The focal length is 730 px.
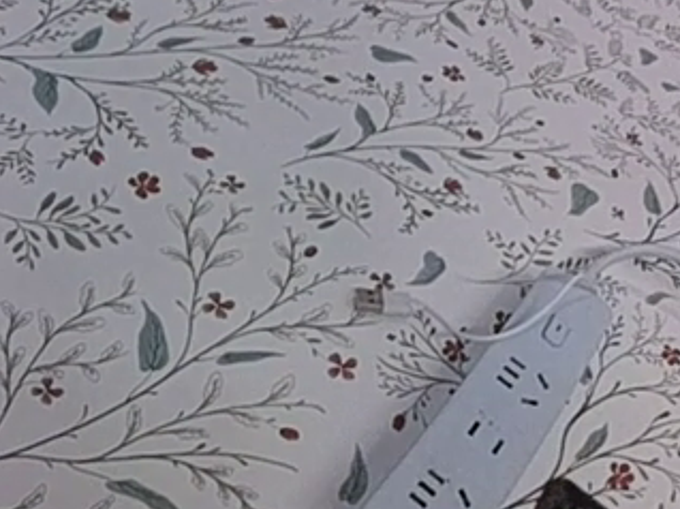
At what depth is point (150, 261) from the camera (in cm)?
33.5

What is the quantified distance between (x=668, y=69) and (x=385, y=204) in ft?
1.134

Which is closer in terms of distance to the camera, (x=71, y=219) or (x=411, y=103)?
(x=71, y=219)

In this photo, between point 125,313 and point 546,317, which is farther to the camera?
point 546,317

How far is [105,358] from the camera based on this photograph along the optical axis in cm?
29.9

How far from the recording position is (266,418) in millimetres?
303

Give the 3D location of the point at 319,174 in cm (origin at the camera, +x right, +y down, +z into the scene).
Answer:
(-1.1, -4.4, 39.7)

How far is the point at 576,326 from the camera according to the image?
34.1 cm

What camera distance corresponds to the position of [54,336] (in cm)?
29.8

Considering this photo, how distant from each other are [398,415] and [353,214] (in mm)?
115

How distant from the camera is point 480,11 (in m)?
0.553

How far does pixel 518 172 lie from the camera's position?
443 mm

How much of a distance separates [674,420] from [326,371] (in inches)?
7.46

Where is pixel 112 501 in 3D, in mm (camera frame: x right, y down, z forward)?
(-85, 97, 263)

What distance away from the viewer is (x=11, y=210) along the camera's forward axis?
32.9 centimetres

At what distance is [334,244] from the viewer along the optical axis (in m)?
0.370

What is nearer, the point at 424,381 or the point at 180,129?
the point at 424,381

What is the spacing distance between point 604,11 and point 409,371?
442 millimetres

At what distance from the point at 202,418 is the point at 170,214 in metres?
0.110

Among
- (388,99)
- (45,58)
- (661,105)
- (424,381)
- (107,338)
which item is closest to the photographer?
(107,338)

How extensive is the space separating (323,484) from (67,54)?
0.291 meters

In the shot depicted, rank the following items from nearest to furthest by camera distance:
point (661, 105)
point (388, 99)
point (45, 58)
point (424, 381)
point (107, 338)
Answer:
1. point (107, 338)
2. point (424, 381)
3. point (45, 58)
4. point (388, 99)
5. point (661, 105)

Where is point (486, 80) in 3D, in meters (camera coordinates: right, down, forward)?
(0.104, -0.119, 0.495)
